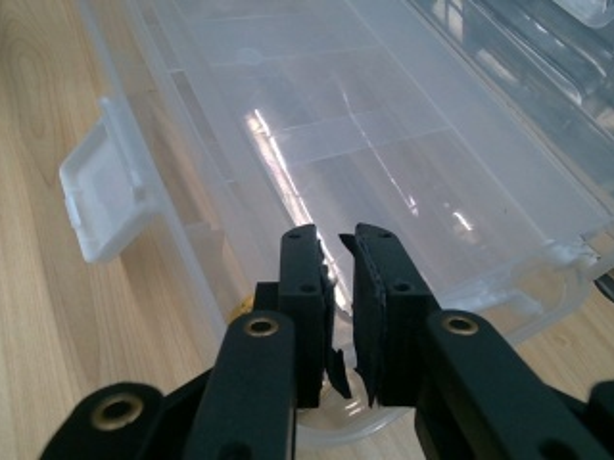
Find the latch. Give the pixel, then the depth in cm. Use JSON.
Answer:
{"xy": [102, 202], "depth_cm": 21.0}

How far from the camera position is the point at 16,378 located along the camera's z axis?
21.4 centimetres

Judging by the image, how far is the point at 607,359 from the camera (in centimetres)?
30.8

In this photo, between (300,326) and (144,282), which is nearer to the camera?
(300,326)

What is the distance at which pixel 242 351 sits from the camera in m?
0.065

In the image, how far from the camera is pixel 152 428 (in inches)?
2.09

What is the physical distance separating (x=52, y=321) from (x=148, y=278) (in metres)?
0.057

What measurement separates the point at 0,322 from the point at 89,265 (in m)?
0.054

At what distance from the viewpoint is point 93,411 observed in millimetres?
55

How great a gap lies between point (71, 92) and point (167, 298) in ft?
0.669

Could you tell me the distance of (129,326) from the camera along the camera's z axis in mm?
242

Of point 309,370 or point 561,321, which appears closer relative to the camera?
point 309,370

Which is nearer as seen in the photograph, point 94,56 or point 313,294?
point 313,294

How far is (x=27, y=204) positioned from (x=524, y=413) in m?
0.308

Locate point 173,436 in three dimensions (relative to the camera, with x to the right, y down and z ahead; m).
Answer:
(-0.019, 0.030, 0.060)

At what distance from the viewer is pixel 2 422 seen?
0.662 ft

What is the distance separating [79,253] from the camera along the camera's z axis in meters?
0.260

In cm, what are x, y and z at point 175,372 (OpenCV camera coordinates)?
(-7.4, 8.0, 23.3)
